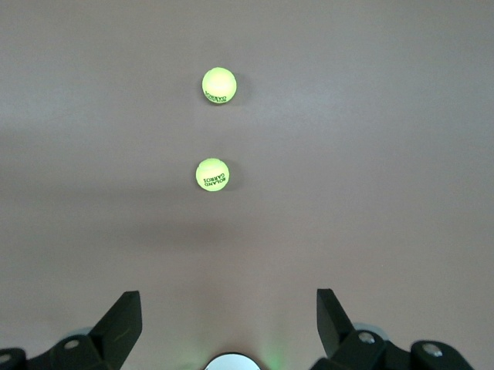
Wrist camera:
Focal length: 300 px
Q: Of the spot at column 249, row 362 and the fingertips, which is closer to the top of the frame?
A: The fingertips.
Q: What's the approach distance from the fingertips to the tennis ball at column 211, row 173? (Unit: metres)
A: Roughly 0.431 meters.
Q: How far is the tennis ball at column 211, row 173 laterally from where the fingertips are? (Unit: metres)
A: 0.058 meters to the left.
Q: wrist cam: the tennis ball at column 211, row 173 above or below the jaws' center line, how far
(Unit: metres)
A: 0.036 meters up.
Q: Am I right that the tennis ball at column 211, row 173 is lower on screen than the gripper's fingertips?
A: No.
